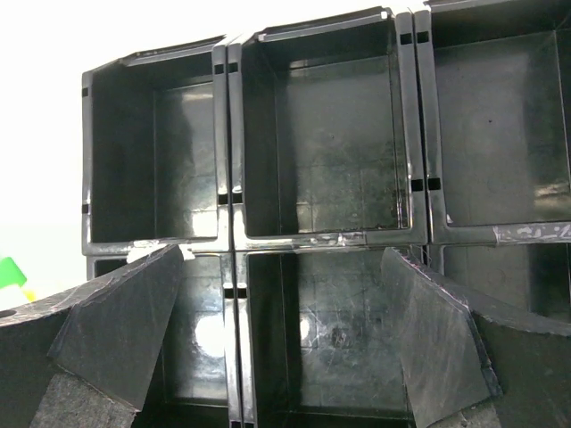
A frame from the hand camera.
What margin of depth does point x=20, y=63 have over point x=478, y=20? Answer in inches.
5.1
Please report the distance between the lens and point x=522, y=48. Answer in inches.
10.3
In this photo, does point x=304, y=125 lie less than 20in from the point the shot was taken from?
Yes
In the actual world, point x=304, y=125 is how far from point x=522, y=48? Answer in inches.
6.9
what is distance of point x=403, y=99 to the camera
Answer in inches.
8.1
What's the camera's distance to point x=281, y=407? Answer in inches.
10.9
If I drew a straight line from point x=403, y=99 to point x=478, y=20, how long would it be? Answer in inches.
4.1
